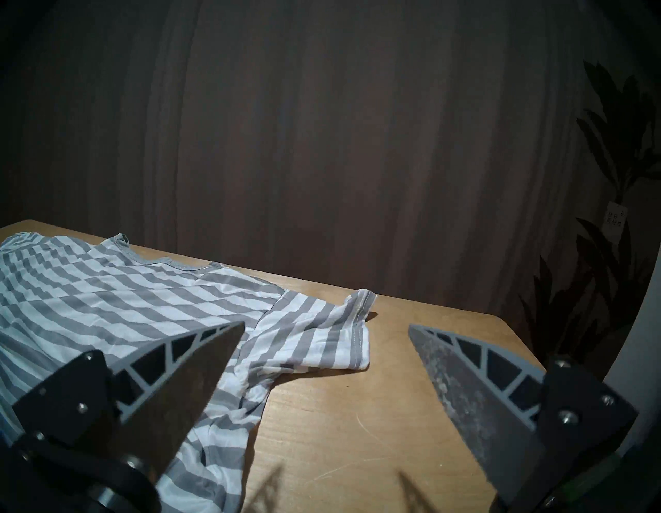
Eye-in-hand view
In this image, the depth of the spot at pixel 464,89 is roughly 79.5 cm.
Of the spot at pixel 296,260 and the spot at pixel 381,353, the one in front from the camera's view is the spot at pixel 381,353.
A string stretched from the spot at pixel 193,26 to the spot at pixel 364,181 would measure 96.3 cm.
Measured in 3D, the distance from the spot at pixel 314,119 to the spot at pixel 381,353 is 89.0 cm.
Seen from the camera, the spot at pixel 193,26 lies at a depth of 83.2 cm.
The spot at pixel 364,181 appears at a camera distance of 95.7 cm.
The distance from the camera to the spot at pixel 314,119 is 92.0 cm.
